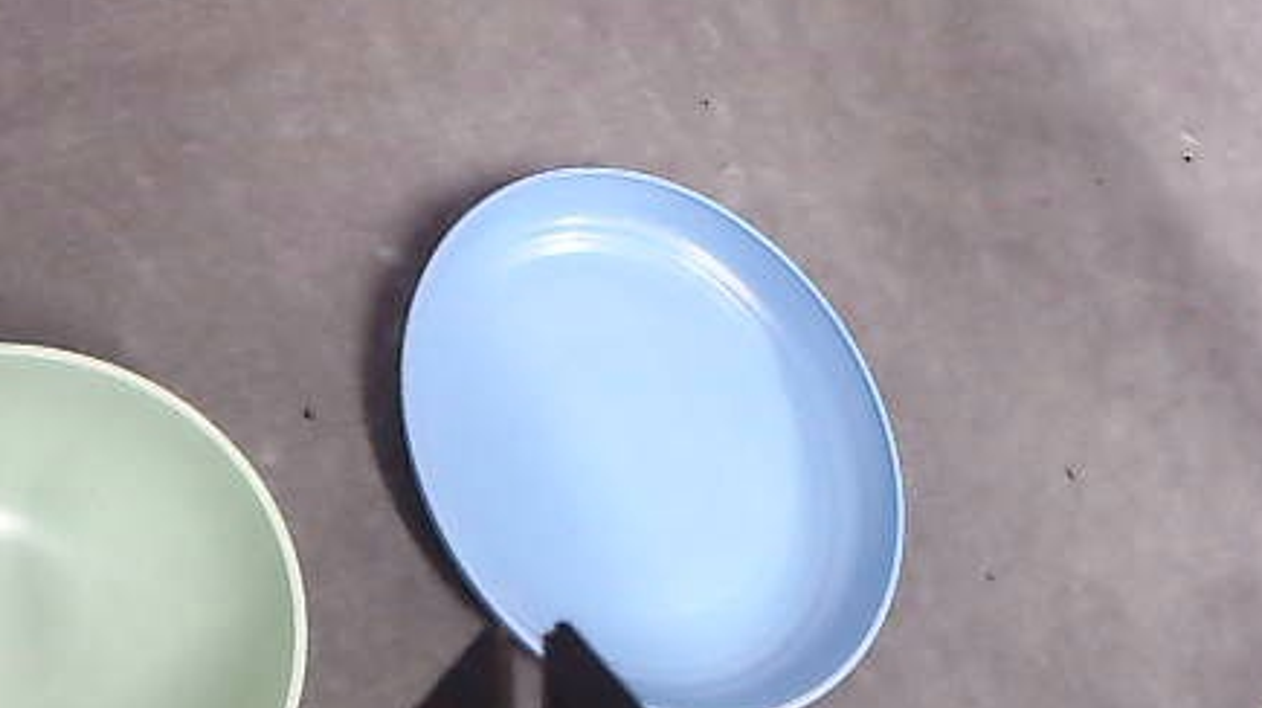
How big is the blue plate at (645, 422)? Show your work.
Physical size ≈ 20.0 cm
Opposite edges: (495, 192), (809, 701)
Size in the image = √((809 - 495)² + (701 - 192)²) = 598 px
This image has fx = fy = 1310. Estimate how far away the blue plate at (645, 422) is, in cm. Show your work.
Distance from the camera = focal length × physical size / size in the image = 1310 × 20.0 / 598 = 43.8 cm
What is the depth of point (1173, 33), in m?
0.794
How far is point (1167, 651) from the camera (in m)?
0.560
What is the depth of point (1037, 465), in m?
0.570
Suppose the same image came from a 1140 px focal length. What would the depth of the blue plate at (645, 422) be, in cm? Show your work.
Distance from the camera = focal length × physical size / size in the image = 1140 × 20.0 / 598 = 38.1 cm
